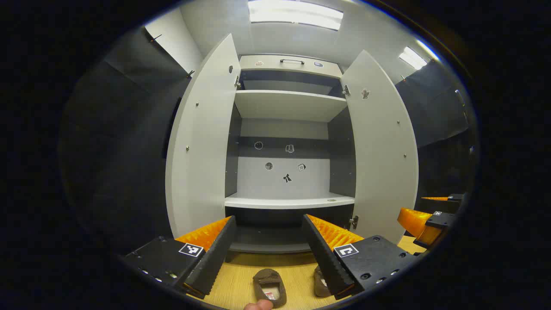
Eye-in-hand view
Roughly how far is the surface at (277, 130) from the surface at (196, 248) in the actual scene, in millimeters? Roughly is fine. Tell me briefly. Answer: Roughly 697mm in a straight line.
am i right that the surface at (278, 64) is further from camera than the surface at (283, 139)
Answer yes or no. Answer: No.
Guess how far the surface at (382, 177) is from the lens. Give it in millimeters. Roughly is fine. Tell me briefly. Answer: The depth is 296mm.
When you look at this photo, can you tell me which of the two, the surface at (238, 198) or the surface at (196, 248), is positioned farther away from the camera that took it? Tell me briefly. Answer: The surface at (238, 198) is further away.
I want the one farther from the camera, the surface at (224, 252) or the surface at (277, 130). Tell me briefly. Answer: I'd go with the surface at (277, 130).
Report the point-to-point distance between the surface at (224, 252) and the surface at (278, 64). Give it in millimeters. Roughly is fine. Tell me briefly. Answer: 707mm or so.
